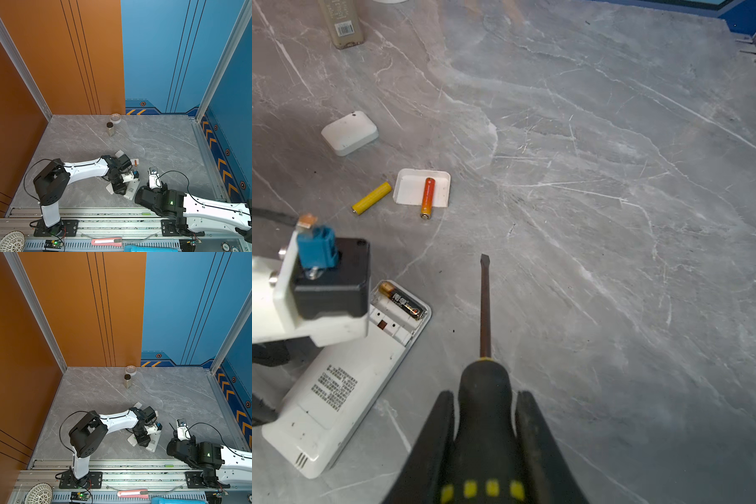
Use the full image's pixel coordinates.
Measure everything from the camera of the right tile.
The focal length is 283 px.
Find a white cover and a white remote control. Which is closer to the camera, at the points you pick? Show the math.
White cover: at (411, 186), depth ≈ 30.3 cm
White remote control: at (348, 383), depth ≈ 21.3 cm
Compare the depths: 21.3 < 30.3
Closer: white remote control
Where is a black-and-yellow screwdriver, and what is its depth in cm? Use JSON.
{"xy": [484, 305], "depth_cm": 14.8}
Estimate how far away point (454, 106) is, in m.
0.363
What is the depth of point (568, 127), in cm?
35.9
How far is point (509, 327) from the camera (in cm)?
24.7
